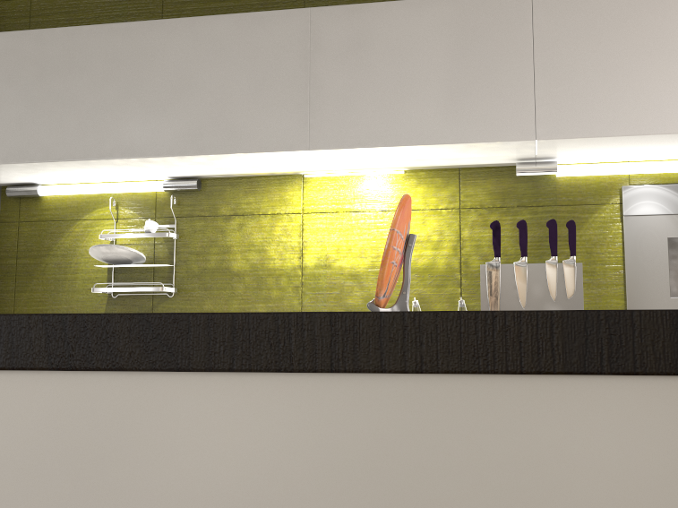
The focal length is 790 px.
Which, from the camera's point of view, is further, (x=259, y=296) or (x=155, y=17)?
(x=155, y=17)

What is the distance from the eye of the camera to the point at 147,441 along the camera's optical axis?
74 centimetres

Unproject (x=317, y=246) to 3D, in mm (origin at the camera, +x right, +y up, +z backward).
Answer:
(-69, 24, -2608)

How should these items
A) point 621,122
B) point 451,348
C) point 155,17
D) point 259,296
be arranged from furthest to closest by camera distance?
point 155,17 → point 259,296 → point 621,122 → point 451,348

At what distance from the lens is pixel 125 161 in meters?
2.48

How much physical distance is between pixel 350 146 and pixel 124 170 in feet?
2.65

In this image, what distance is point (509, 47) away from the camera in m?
2.18

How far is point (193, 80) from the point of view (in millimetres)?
2403

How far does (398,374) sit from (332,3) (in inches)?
86.9

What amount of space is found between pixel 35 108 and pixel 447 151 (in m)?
1.29

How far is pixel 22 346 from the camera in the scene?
772 millimetres

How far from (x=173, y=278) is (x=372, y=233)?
2.28ft

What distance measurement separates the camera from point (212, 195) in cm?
271

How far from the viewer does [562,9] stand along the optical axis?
2.16 meters

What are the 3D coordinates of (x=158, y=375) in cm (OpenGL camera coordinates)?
(-16, -11, -74)

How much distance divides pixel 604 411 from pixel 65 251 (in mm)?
2477

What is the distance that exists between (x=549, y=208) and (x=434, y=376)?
1.87 metres

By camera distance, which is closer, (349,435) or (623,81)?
(349,435)

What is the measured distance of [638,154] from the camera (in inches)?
90.7

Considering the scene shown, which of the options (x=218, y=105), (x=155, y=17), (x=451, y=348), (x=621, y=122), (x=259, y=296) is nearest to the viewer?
(x=451, y=348)

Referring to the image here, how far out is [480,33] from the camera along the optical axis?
2204 millimetres

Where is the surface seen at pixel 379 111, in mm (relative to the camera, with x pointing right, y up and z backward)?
(115, 407, -2254)

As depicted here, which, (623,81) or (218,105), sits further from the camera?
(218,105)
